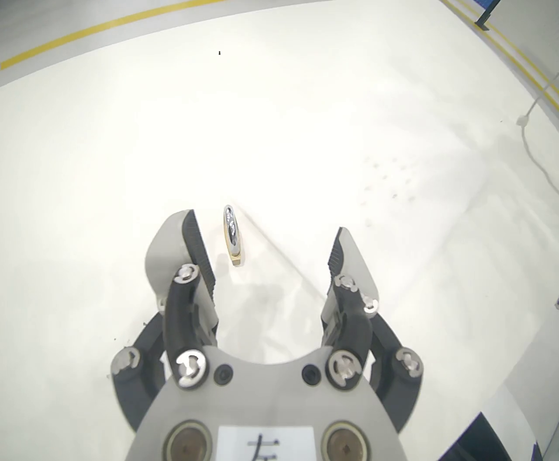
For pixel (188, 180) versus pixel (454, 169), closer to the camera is pixel (188, 180).
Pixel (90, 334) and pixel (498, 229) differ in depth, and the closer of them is pixel (90, 334).
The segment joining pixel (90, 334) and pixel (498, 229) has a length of 47.2 cm.
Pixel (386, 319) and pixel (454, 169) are 22.5 cm apart.
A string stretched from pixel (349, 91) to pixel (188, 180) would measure 24.5 cm.
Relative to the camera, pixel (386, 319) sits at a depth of 20.8 cm.
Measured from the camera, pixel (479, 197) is 26.4 cm away.
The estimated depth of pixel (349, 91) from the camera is 27.8 cm.
